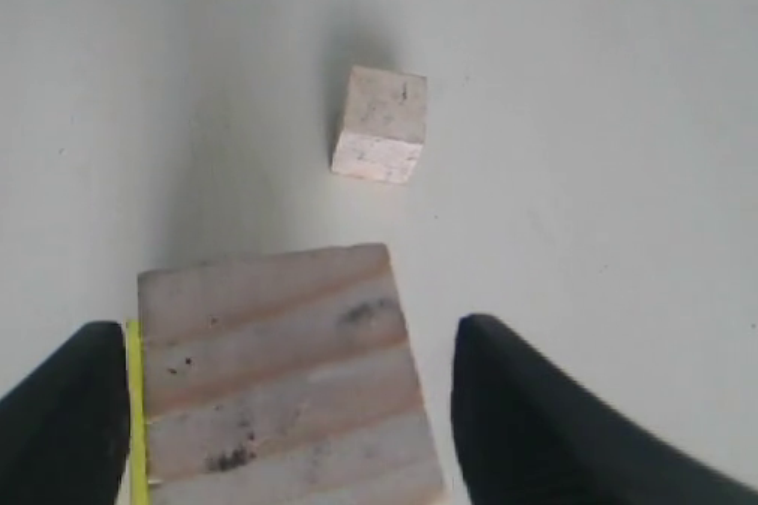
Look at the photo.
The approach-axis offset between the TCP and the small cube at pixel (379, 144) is 0.229 meters.
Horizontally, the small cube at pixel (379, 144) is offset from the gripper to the right.
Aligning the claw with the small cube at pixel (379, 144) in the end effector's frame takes 0.047 meters right and 0.038 meters down.
